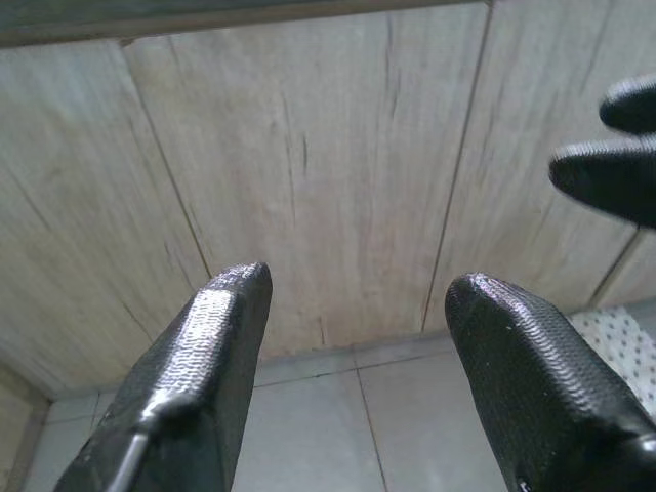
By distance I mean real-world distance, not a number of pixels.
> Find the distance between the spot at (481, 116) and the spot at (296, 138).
~9.4 inches.
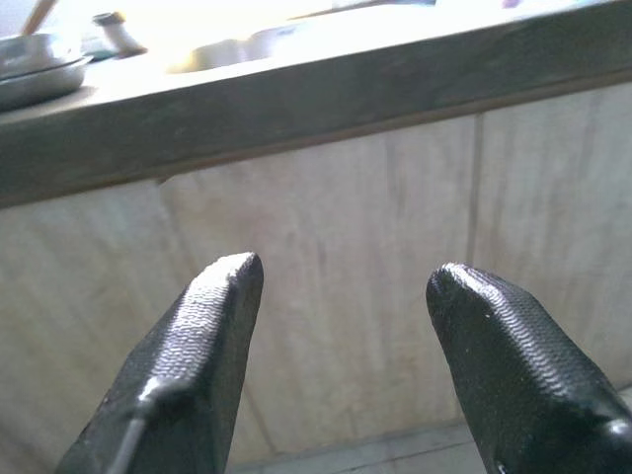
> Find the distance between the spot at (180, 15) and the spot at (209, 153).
~22.9 inches.
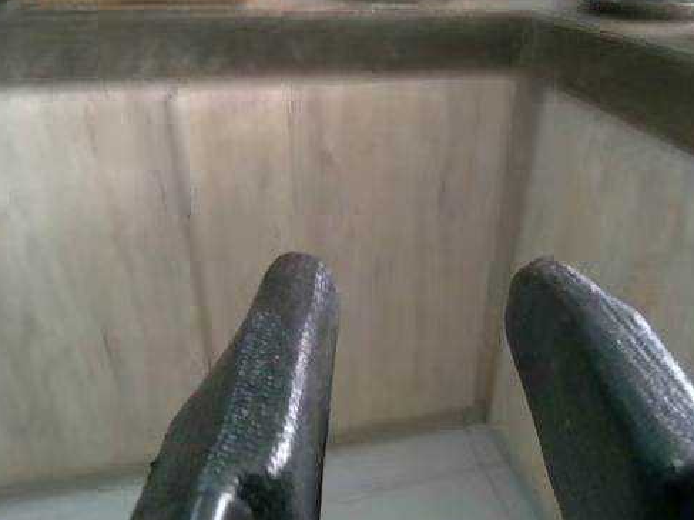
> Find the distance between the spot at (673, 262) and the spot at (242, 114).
~20.9 inches.
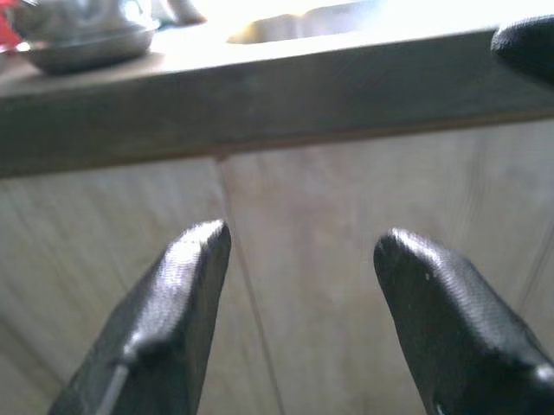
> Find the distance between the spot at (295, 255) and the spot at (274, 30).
~18.5 inches.
